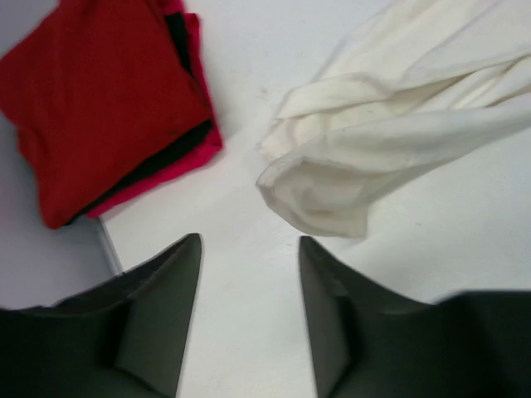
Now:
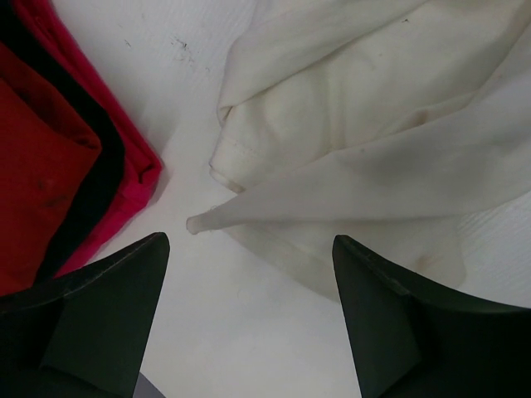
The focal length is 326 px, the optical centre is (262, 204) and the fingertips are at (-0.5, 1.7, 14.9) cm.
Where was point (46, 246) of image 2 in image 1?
[141, 161]
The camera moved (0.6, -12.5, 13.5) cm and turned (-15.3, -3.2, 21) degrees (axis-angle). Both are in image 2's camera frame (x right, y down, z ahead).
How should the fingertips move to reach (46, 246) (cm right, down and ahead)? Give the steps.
Same point in image 1: (141, 161)
Lens distortion: small
With the camera's turn undone = (141, 161) rotated by (15.3, 3.2, -21) degrees = (131, 117)
Parallax in y = 117 - 246 = -129 px
Pixels from centre = 117 - 204 = -87 px
Depth = (focal length · move down - pixels from centre · move ahead) / parallax = (326 · (-12.5) - (-87) · 13.5) / (-129) = (-4075 - (-1174.5)) / (-129) = -2900.5 / (-129) = 22.5 cm
Right of the camera ≈ -15.1 cm
Down from the camera ≈ 3.0 cm
From the fingertips = (right, down, depth) - fingertips = (-15.1, 3.0, 22.5) - (-0.5, 1.7, 14.9) = (-14.6, 1.3, 7.6) cm
Between the fingers? no
